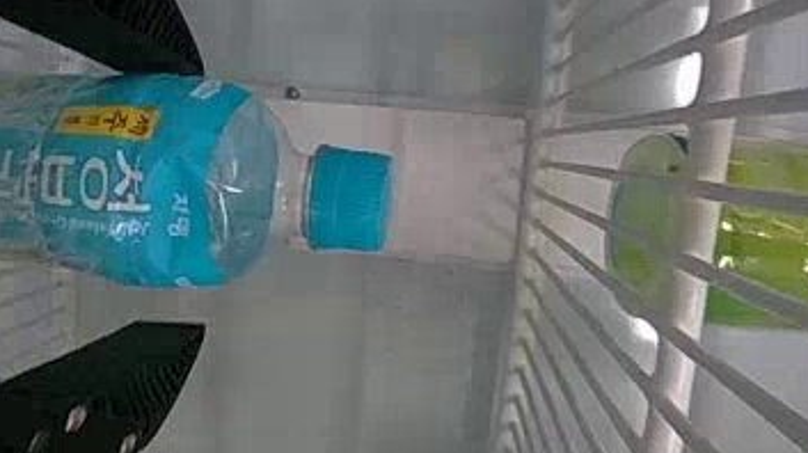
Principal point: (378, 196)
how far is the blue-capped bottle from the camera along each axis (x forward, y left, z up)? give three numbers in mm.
135, 65, 4
